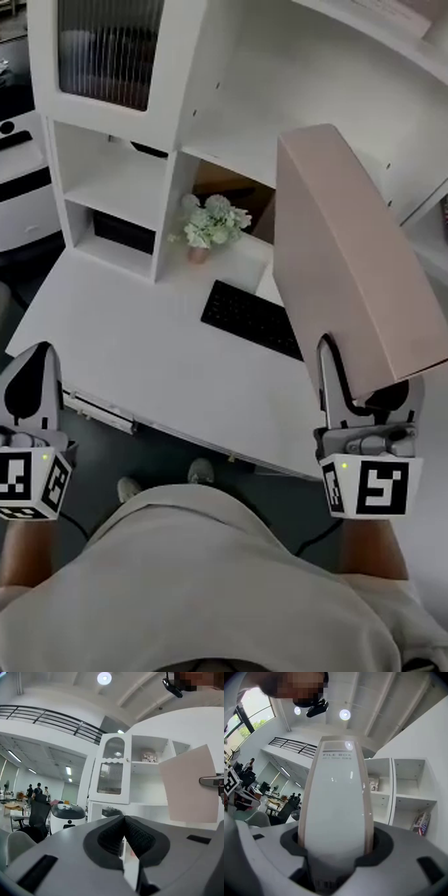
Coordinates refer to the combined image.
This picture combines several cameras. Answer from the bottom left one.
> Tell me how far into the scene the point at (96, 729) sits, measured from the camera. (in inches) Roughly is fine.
The depth is 90 in.
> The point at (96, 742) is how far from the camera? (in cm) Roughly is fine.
About 228 cm.
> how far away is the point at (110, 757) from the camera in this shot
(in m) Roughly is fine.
It's roughly 0.56 m from the lens.
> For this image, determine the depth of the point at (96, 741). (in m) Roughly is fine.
The point at (96, 741) sits about 2.28 m away.
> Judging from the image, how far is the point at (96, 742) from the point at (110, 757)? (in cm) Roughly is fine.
approx 219 cm
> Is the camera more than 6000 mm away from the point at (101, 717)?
No.
